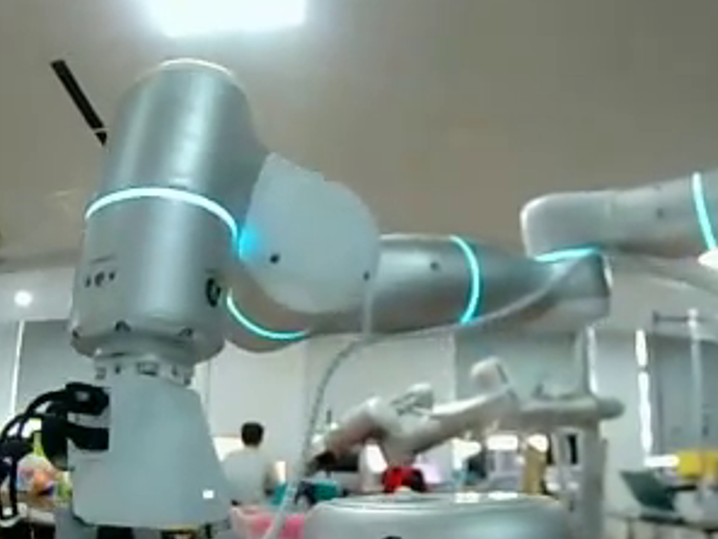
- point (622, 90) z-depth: 2.15 m.
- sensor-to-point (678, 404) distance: 4.02 m.
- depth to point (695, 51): 1.79 m.
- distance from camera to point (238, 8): 1.81 m.
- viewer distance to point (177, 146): 0.28 m.
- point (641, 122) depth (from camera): 2.33 m.
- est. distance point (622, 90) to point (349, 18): 1.29 m.
